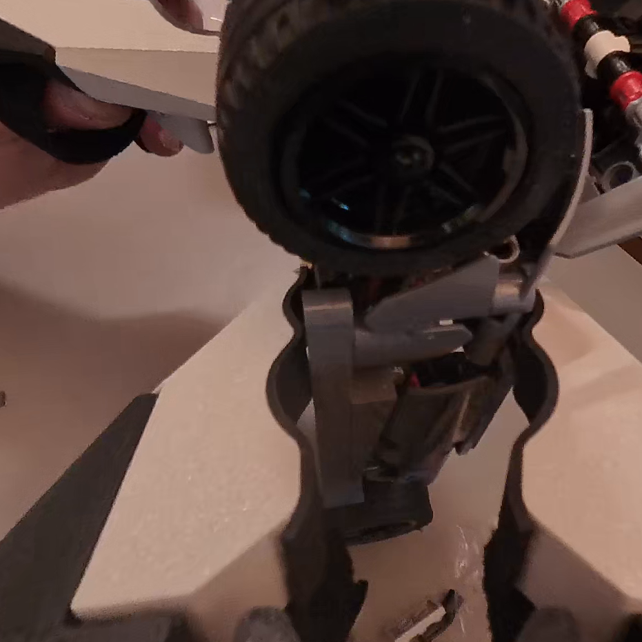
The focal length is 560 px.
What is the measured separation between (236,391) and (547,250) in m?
0.06

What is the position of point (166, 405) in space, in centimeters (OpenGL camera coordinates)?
(-2.3, -1.3, -9.4)

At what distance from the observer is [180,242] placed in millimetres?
376

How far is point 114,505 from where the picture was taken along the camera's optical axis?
0.254 ft

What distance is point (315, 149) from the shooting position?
0.07m

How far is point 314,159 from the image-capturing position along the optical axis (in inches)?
2.80

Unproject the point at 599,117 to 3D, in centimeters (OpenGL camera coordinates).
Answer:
(5.1, 3.7, -9.5)

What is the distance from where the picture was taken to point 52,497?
0.08 metres

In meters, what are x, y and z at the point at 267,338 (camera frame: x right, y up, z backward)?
(-0.009, -0.003, -0.106)

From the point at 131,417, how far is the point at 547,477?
0.06 metres

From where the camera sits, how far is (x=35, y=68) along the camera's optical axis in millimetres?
155

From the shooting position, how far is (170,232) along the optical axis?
1.251ft

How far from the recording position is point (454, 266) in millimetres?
91

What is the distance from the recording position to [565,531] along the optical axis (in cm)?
6.5
